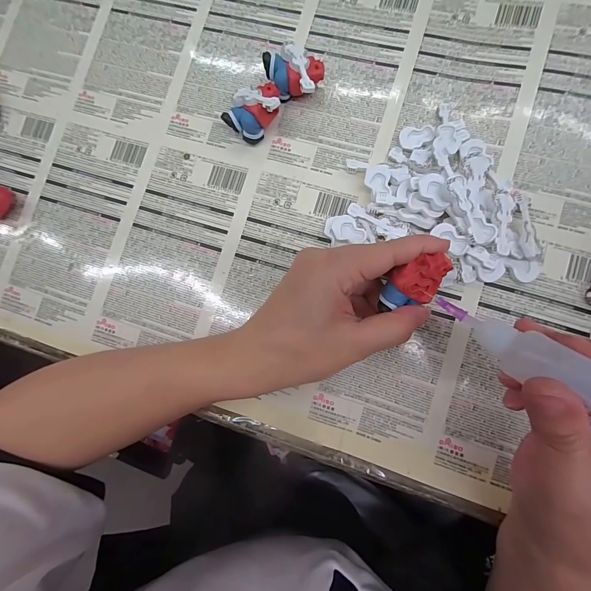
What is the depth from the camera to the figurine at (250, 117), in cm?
25.3
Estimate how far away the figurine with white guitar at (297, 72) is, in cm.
25.2
